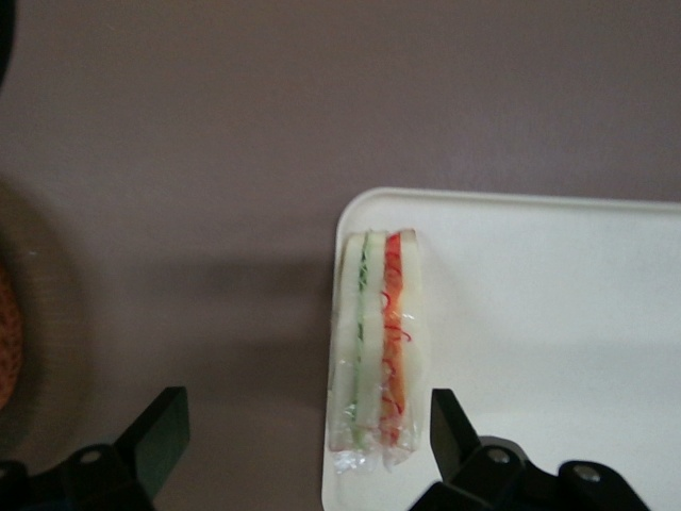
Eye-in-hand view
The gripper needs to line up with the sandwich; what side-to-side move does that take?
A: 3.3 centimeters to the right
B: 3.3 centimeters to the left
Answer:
A: 3.3 centimeters to the right
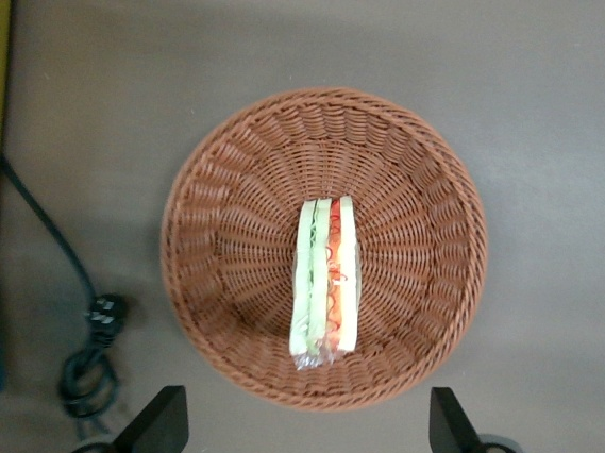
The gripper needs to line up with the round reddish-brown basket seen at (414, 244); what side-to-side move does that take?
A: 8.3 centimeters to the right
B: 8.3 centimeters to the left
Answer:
A: 8.3 centimeters to the right
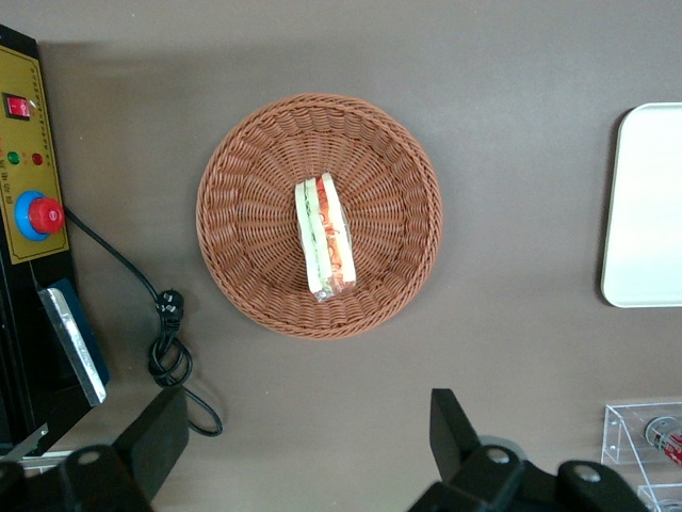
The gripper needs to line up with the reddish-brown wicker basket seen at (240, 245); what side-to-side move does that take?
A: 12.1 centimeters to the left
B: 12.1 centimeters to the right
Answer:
A: 12.1 centimeters to the left
